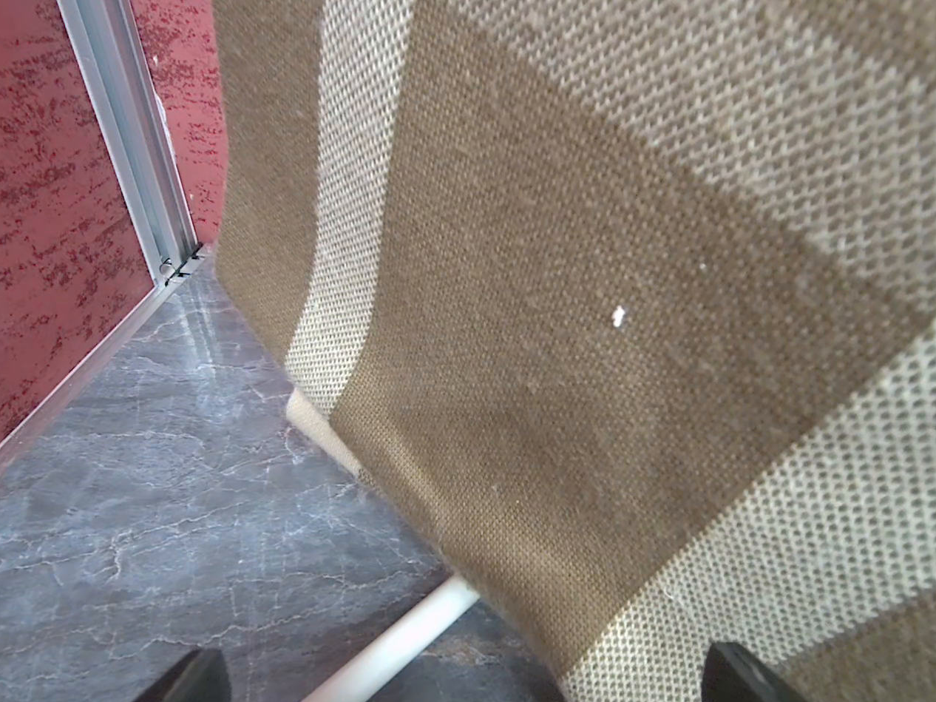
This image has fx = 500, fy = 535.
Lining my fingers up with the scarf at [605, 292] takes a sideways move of 0.03 meters to the right.
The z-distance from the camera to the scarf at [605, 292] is 0.11 meters.
